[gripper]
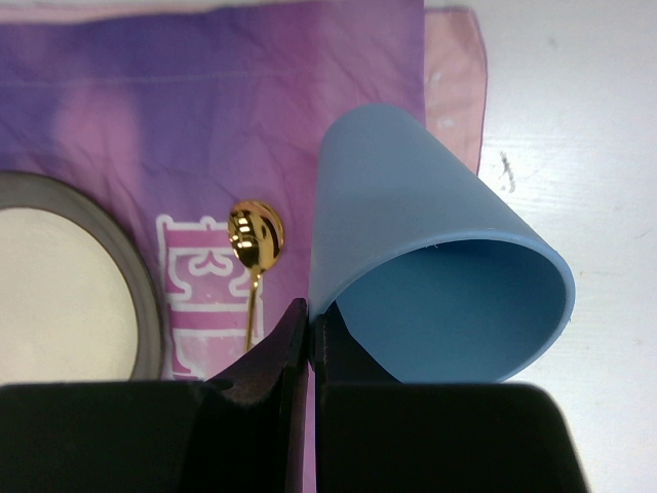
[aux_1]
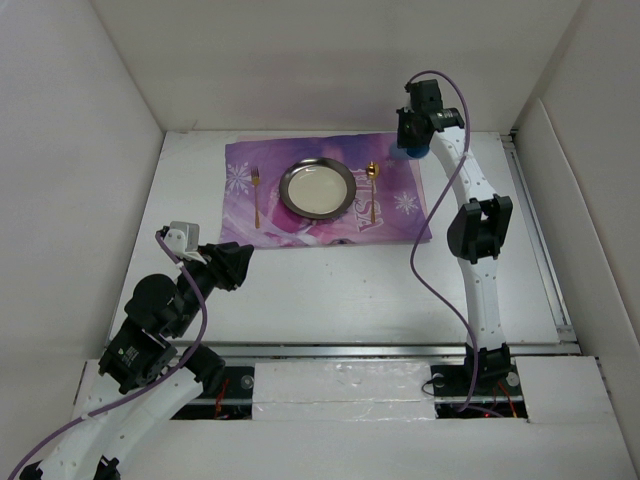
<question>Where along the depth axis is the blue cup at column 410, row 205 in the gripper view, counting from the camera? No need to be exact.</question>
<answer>5 inches</answer>
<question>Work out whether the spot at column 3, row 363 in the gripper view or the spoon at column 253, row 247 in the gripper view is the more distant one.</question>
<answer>the spot at column 3, row 363 in the gripper view</answer>
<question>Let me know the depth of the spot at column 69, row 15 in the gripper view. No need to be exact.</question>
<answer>11 inches</answer>
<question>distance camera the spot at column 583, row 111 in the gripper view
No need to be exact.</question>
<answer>10 inches</answer>
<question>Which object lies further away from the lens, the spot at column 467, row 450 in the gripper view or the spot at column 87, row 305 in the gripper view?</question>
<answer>the spot at column 87, row 305 in the gripper view</answer>
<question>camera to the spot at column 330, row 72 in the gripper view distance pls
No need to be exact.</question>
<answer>10 inches</answer>
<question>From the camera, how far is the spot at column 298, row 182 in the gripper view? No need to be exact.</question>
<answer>11 inches</answer>
